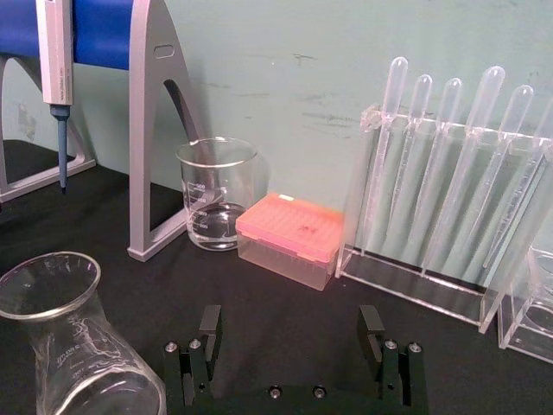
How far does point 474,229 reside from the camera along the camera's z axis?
0.354 meters

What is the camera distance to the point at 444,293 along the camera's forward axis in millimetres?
365

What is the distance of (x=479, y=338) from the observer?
317 mm

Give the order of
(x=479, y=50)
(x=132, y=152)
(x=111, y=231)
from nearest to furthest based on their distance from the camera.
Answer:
1. (x=479, y=50)
2. (x=132, y=152)
3. (x=111, y=231)

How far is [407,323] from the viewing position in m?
0.331

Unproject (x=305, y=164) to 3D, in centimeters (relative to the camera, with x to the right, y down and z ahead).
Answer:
(3.8, -5.3, 42.1)

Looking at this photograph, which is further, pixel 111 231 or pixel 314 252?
pixel 111 231

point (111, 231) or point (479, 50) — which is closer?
point (479, 50)

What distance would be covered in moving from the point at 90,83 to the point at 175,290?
1.290 ft

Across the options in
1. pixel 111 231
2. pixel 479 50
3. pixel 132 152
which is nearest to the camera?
pixel 479 50

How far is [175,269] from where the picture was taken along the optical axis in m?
0.390

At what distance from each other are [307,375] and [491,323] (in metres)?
0.194

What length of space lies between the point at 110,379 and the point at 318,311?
0.678ft

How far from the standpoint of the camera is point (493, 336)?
319 millimetres

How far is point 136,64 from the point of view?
33.1 centimetres

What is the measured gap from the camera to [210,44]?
0.411 meters

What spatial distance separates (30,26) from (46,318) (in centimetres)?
40.7

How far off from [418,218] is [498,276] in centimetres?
9.4

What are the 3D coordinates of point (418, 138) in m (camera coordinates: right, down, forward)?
(0.145, -0.069, 0.341)

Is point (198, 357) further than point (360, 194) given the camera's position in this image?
No

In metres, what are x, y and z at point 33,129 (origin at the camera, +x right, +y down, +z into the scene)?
(-0.492, -0.160, 0.688)

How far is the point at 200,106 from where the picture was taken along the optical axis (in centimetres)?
46.0

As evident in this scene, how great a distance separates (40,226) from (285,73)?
375 millimetres
